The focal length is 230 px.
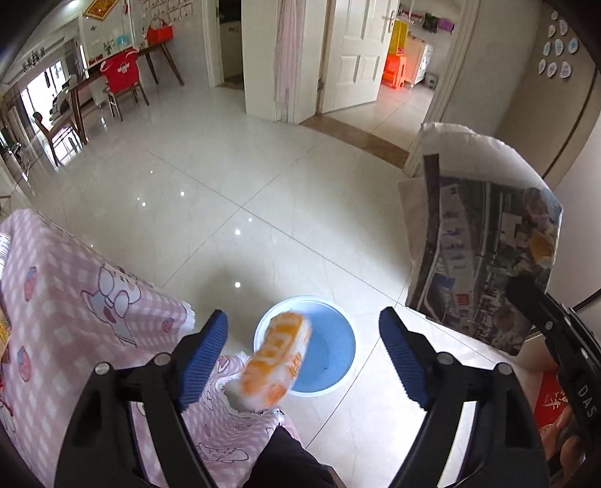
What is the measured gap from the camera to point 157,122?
1486 mm

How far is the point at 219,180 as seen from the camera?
108.9 cm

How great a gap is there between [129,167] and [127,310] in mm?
1489

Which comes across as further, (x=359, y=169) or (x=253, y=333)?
(x=359, y=169)

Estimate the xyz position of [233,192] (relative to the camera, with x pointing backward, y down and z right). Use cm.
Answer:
(-105.1, -28.2, -33.6)

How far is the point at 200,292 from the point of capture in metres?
0.788

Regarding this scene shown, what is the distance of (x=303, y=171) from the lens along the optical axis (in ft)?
3.778

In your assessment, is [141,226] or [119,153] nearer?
[141,226]

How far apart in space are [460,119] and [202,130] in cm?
159.6

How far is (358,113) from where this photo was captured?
5.325 ft

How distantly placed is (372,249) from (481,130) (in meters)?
0.832

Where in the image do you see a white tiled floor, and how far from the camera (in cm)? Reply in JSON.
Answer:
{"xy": [263, 188], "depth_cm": 107.1}

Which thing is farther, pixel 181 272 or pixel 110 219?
pixel 110 219

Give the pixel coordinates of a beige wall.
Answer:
(526,94)

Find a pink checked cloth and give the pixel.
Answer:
[75, 297]

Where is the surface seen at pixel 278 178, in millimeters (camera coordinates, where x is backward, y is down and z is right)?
(-1111, -359, -121)

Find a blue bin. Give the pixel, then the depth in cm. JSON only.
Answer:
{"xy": [331, 357], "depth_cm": 64.2}

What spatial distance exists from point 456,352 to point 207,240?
3.689 ft

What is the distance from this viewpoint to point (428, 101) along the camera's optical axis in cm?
216.2

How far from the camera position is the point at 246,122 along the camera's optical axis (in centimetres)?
141.8

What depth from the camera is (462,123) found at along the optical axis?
79.8 cm
